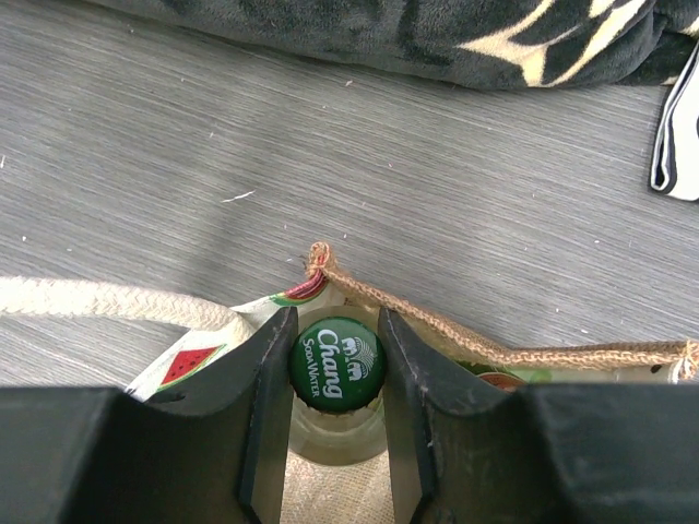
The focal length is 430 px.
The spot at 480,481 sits 2.1 inches from the camera.
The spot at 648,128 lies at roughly 12.4 inches from the camera.
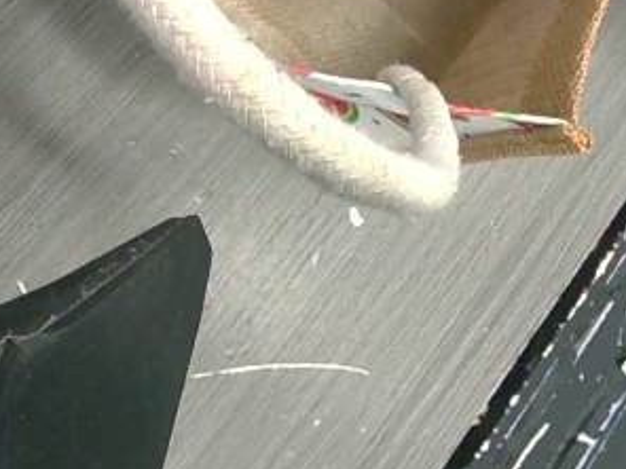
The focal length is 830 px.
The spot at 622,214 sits 17.1 inches from the camera.
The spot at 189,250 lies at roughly 5.8 inches from the camera.
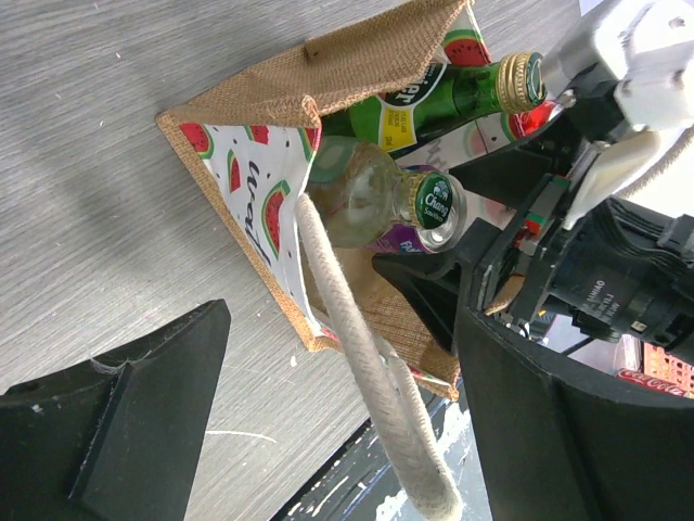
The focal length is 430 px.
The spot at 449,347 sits 9.9 inches from the camera.
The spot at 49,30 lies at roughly 9.2 inches from the camera.
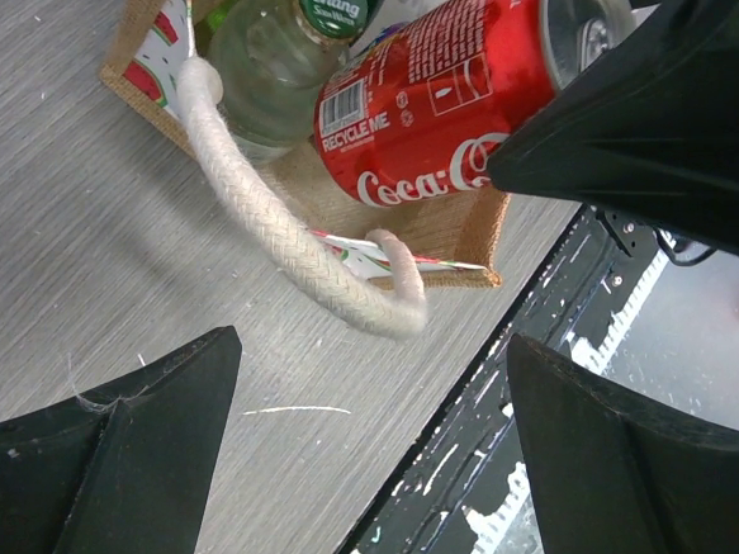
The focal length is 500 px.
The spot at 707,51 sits 3.1 inches from the camera.
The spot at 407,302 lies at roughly 5.4 inches from the camera.
